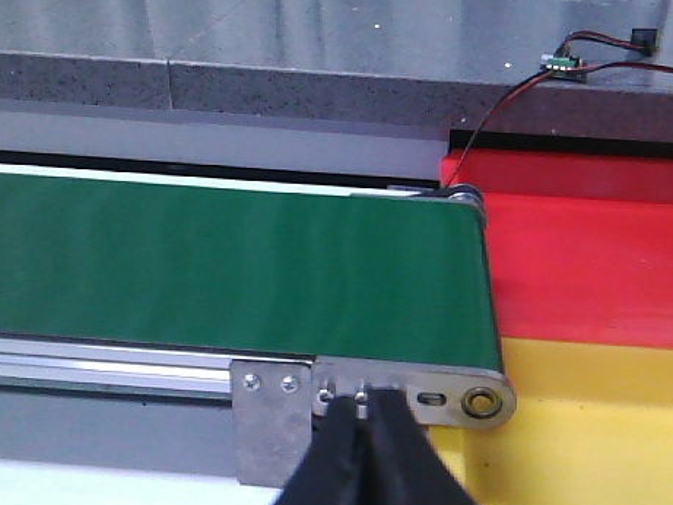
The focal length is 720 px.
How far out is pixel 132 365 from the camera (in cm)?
29.8

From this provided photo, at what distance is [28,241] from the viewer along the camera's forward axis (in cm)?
36.7

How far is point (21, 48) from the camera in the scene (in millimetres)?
575

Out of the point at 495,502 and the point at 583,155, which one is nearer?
the point at 495,502

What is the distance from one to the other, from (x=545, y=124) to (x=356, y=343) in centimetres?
31.4

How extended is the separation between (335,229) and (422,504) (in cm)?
31.0

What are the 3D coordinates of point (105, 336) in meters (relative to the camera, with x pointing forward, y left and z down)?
(0.300, 0.095, 0.034)

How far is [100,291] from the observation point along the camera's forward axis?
329mm

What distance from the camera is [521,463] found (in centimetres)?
33.1

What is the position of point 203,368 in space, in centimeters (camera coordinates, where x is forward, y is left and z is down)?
(29.6, 5.4, 4.7)

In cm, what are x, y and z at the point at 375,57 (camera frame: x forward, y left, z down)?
(58.7, -3.2, -15.9)

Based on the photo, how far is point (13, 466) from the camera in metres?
0.33

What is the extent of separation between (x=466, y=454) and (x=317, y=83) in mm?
332

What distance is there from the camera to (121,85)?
568 mm

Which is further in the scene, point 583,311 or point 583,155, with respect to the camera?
point 583,155

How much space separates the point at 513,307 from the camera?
44.2cm

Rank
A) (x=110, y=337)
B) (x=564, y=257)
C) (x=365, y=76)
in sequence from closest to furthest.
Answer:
(x=110, y=337), (x=564, y=257), (x=365, y=76)

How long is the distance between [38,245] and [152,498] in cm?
13.8

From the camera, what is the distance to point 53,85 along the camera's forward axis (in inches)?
22.63

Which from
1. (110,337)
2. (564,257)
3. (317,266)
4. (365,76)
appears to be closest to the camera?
(110,337)

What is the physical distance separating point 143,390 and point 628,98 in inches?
15.88

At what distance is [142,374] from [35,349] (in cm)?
4.4

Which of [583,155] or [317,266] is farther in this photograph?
[583,155]
